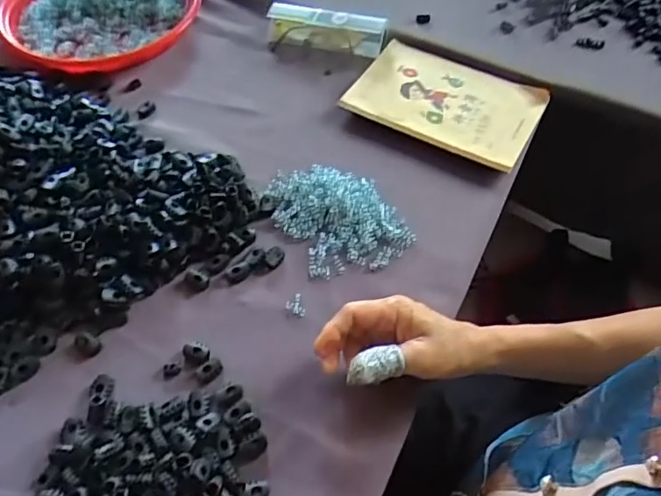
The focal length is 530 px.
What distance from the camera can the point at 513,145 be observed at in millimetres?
602

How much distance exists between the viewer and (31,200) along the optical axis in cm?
50.3

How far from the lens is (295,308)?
1.581 feet

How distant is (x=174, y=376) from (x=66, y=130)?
307mm

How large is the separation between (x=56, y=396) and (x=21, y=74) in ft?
1.359

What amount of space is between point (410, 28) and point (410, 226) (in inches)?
12.53

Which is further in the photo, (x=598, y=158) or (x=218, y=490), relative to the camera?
(x=598, y=158)

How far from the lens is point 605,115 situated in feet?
2.402

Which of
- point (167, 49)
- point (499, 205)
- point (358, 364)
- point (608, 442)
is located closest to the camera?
point (608, 442)

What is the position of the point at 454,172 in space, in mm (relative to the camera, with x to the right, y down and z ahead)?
(135, -82, 579)

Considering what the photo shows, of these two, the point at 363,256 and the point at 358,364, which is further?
the point at 363,256

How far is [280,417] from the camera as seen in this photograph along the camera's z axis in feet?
1.400

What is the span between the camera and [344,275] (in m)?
0.505

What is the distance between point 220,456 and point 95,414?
0.105m

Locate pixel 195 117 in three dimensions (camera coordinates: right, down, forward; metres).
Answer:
(-0.161, -0.154, 0.633)

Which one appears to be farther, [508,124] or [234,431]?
[508,124]

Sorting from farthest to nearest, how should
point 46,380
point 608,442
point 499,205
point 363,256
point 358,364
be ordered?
1. point 499,205
2. point 363,256
3. point 46,380
4. point 358,364
5. point 608,442

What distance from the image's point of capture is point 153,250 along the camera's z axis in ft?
1.595

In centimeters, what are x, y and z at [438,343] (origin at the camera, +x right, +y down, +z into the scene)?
(8.1, 7.1, 39.9)

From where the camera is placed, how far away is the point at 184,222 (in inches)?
19.92

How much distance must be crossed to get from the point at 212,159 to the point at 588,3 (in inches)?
23.15

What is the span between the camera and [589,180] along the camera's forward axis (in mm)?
819

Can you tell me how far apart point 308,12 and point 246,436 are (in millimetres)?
522
